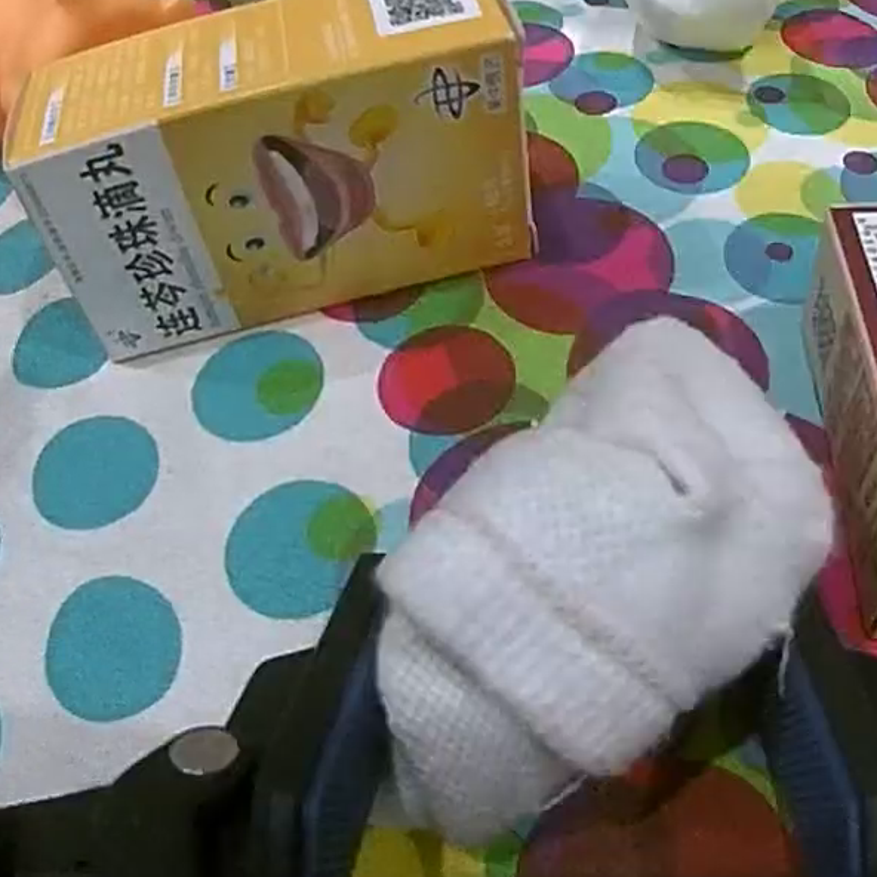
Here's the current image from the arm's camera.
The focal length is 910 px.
Question: Which side should I shove the orange toy from, right or left, so it slides out of the frame across the closer side edge?
Answer: Right.

Question: To help someone find the orange toy, should I tell them to look left of the rolled white sock @ (611, 557) in the image?
Answer: Yes.

Question: If the only one of the orange toy and the rolled white sock @ (611, 557) left unmoved is the one nearest the lens, is the orange toy left unmoved?
Answer: No.

Question: Imagine walking toward the camera from a point far beyond both objects along its line of sight. Which would you reach first, the rolled white sock @ (611, 557) or the orange toy?
Answer: The orange toy.

